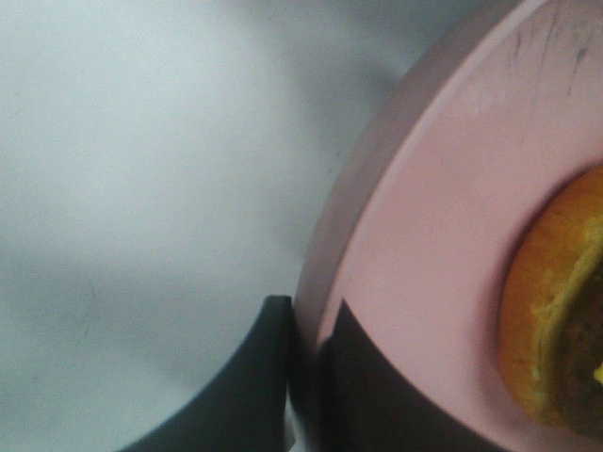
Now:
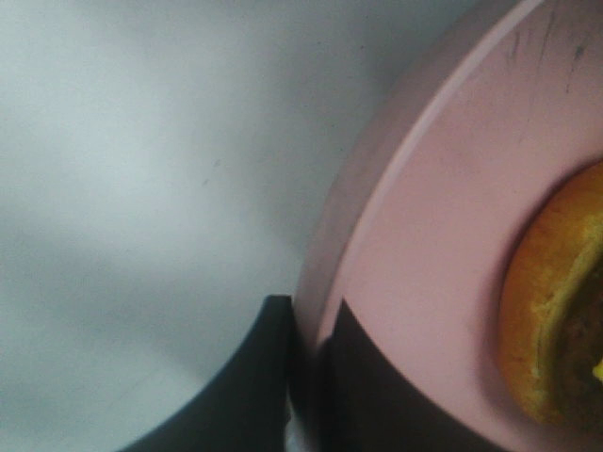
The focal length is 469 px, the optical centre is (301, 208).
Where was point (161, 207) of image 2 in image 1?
[299, 189]
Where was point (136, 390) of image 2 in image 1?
hidden
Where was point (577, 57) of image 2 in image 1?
moved
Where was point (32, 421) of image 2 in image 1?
[204, 366]
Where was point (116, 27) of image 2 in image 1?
[275, 48]
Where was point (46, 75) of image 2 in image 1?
[228, 88]
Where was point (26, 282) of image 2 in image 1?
[207, 250]
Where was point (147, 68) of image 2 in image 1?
[294, 78]
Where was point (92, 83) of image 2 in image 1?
[258, 92]
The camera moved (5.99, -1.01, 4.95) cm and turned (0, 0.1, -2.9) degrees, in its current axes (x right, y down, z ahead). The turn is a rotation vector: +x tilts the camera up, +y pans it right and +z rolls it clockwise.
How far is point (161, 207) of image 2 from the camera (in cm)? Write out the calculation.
In image 1: (299, 189)
Lens distortion: small
Without the rotation = (299, 189) rotated by (0, -0.1, 2.9) degrees = (299, 189)
Disparity in x = 299 - 161 = 138 px
Pixels from centre = 299 - 301 = -2 px
Depth = (focal length · move right - pixels from centre · move ahead) / disparity = (469 · 5.99 - (-2) · 4.95) / 138 = (2809.31 - (-9.9)) / 138 = 2819.21 / 138 = 20.4 cm
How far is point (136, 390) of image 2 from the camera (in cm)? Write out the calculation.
In image 1: hidden, so can't triangulate
Depth ≈ 22.8 cm
